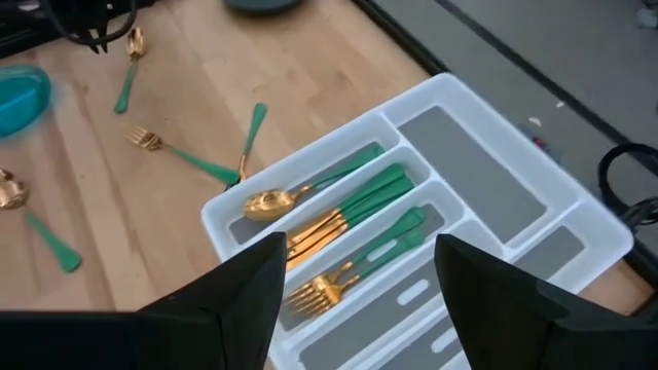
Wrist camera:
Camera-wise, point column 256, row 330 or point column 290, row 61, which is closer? point column 256, row 330
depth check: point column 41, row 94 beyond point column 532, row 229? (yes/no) yes
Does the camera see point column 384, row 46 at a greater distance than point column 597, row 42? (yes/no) no
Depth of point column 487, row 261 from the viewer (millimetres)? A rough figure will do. around 84 mm
